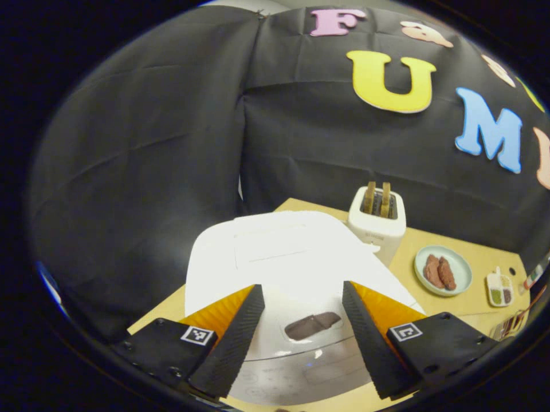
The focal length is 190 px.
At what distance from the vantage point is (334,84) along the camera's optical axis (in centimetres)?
53.3

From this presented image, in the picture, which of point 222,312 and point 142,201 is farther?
point 142,201

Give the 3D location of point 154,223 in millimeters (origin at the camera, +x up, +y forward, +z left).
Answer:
(-79, 653, 516)

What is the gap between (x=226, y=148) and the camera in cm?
81.4

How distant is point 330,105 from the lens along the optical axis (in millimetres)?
584

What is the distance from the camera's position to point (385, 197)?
375 mm

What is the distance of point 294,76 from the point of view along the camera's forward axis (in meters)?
0.592

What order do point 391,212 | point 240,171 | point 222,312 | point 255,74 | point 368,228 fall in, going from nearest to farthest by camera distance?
1. point 222,312
2. point 368,228
3. point 391,212
4. point 255,74
5. point 240,171

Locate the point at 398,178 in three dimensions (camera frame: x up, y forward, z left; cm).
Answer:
(12.5, 57.2, -46.4)

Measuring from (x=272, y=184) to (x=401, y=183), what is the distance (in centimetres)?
59.4

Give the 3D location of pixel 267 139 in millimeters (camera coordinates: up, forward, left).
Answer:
(351, 798, 43)

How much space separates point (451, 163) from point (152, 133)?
1117 millimetres

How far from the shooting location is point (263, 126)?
0.778 metres

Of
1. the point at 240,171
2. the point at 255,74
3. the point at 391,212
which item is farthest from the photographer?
the point at 240,171

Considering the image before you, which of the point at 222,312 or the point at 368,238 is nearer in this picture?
the point at 222,312

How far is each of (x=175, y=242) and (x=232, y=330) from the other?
0.817m

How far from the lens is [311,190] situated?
0.799 m

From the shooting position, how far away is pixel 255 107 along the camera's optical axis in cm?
75.1

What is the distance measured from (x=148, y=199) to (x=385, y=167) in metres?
0.933

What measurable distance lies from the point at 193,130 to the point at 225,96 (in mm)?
239

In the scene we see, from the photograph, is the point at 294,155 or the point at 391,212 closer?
the point at 391,212

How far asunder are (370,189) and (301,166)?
38.4cm

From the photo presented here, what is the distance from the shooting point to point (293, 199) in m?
0.824
